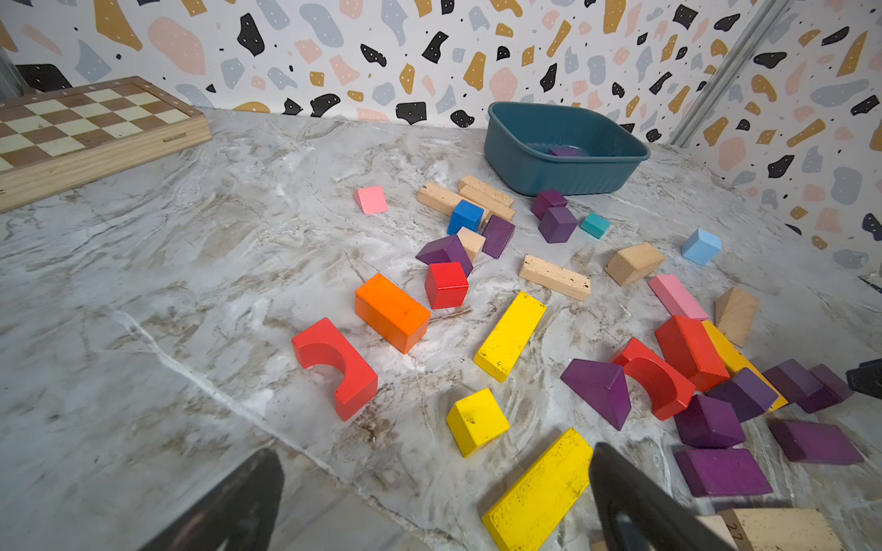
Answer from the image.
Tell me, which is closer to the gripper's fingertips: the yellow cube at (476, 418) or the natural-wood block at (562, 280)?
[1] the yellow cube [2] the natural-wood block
1
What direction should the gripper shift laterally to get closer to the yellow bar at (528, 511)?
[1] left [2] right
2
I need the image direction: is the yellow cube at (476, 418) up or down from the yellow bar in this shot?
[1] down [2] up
2
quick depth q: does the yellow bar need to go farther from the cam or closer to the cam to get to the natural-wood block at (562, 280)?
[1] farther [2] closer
1
